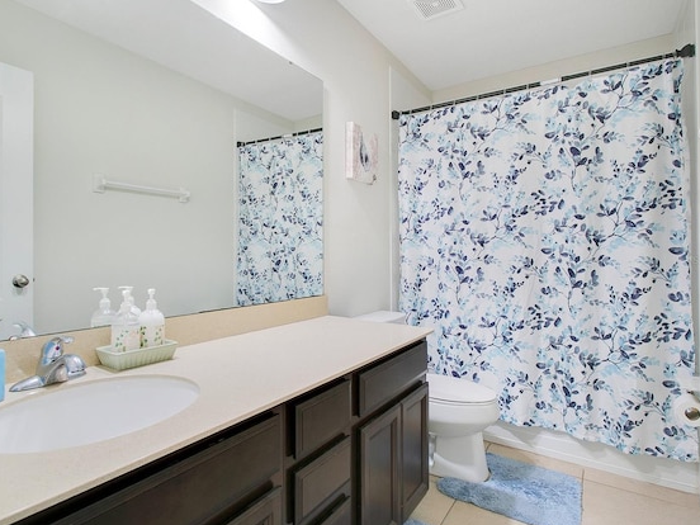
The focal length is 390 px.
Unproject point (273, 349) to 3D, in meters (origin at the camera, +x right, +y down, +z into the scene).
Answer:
(-0.26, 0.30, 1.33)

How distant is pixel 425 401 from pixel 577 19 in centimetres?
231

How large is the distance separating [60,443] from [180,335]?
504mm

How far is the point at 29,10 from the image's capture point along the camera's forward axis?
96 centimetres

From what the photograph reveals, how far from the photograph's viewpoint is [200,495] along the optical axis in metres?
0.73

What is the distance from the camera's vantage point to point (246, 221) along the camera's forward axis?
5.23ft

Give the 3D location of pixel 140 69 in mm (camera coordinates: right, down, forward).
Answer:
(-662, -609, 1204)

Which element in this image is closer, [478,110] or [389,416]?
[389,416]

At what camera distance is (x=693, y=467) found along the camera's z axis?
198 centimetres

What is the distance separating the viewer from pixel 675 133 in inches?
75.2

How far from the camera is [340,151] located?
2.13 meters

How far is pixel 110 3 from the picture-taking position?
3.71ft

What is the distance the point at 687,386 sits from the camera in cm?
162

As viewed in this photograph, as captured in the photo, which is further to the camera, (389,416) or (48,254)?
(389,416)

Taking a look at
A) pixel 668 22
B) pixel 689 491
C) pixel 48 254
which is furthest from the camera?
pixel 668 22

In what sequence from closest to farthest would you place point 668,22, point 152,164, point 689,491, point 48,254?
point 48,254 → point 152,164 → point 689,491 → point 668,22

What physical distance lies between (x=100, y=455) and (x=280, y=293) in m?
1.18

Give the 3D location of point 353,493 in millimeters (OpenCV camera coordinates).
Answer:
(8, 720, 1229)

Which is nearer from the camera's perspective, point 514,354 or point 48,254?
point 48,254

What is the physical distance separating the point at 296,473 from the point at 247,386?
9.8 inches

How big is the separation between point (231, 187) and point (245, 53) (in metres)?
0.55

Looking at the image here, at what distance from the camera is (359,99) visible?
7.56 feet

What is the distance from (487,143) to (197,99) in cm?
165
